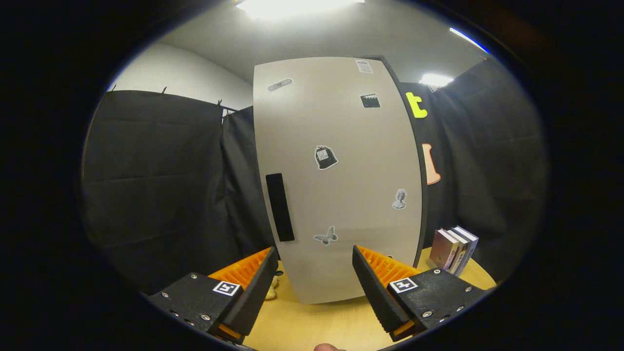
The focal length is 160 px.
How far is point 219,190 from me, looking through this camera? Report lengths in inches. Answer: 36.5
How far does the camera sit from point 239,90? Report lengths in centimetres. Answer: 150.6
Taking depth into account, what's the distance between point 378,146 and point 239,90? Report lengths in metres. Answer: 2.037
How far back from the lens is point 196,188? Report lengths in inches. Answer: 30.9
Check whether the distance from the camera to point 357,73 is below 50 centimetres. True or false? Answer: True
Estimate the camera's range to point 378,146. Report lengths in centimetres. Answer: 27.2
